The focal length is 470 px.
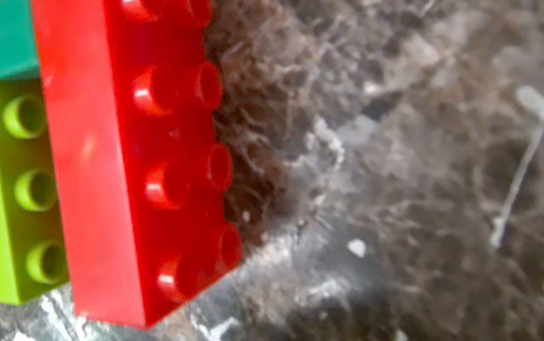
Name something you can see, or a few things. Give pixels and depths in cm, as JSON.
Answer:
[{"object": "red brick", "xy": [130, 135], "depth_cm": 8.0}]

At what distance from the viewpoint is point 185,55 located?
0.093 metres

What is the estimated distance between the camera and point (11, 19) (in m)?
0.086

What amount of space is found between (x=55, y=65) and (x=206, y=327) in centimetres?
6.9

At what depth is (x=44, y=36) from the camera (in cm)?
8.3

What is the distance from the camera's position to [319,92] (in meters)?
0.097

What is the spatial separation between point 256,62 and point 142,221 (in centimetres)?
4.0

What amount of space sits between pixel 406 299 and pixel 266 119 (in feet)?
0.135

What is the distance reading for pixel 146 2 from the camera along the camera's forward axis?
0.079 meters

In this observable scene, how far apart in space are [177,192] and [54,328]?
9.1 cm

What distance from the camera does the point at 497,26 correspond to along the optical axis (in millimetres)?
84

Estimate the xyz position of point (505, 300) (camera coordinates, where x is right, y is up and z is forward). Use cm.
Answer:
(3.7, -2.0, 9.0)

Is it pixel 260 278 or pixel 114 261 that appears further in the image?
pixel 260 278

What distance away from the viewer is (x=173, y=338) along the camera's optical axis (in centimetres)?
12.3

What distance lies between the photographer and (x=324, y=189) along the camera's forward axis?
0.327 ft

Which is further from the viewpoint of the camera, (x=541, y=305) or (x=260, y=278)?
(x=260, y=278)

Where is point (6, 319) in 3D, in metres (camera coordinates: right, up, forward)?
(-0.095, -0.051, 0.155)
